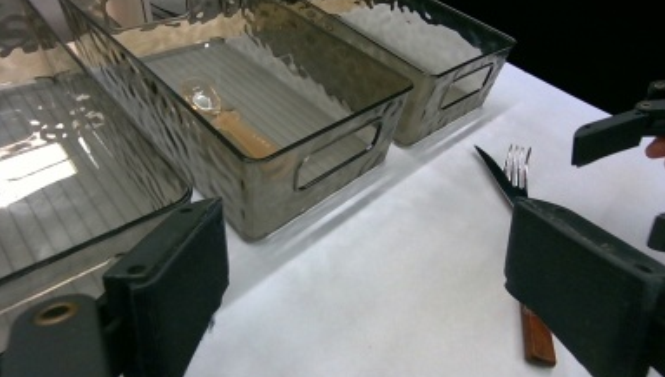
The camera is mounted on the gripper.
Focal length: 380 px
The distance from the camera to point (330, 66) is 13.1 inches.
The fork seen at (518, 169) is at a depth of 14.0 inches.
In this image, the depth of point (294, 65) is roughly 14.5 inches.
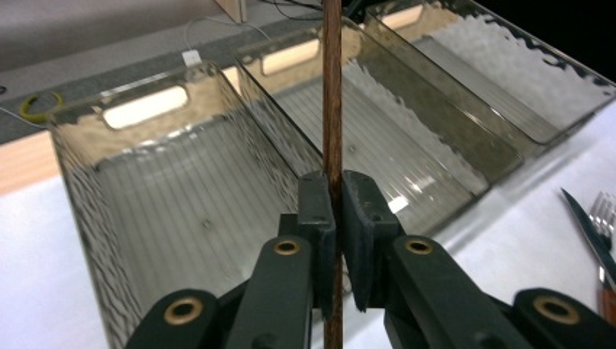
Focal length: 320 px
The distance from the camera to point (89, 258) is 7.9 inches.
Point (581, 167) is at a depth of 14.5 inches.
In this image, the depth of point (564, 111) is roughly 15.1 inches.
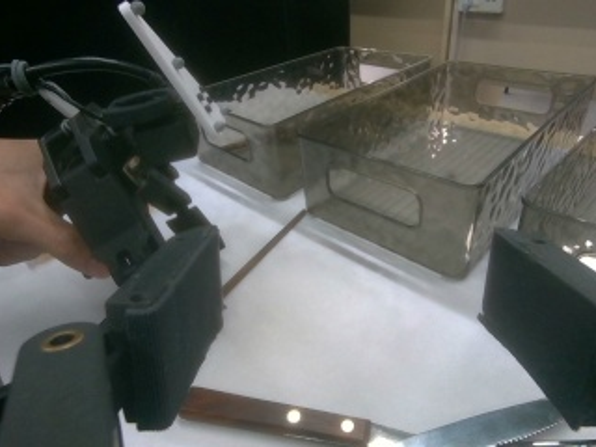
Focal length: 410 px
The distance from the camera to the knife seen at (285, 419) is 7.9 inches.
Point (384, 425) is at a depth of 7.9 inches.
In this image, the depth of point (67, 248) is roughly 9.3 inches.
